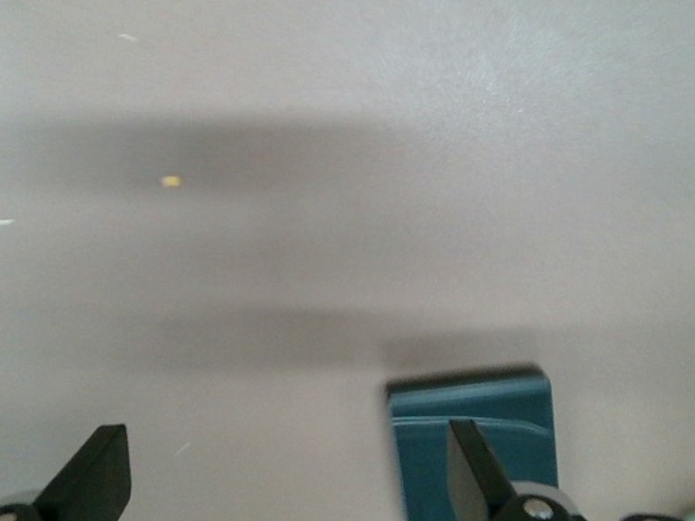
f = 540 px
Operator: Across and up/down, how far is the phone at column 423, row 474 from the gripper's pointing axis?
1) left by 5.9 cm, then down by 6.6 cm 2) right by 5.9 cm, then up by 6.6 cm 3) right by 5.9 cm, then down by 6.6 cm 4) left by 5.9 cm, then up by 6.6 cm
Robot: 3
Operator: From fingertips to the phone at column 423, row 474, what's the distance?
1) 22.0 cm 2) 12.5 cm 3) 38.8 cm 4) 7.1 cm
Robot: 2
